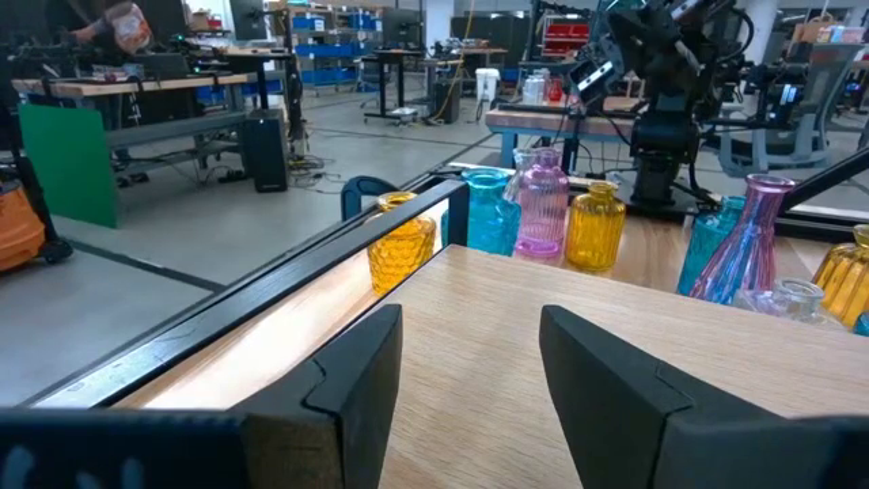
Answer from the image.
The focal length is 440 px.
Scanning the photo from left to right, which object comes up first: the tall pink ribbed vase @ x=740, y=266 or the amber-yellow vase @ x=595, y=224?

The amber-yellow vase

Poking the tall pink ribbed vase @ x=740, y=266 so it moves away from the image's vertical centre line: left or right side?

Left

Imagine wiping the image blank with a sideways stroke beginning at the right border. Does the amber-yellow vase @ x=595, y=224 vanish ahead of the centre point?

Yes

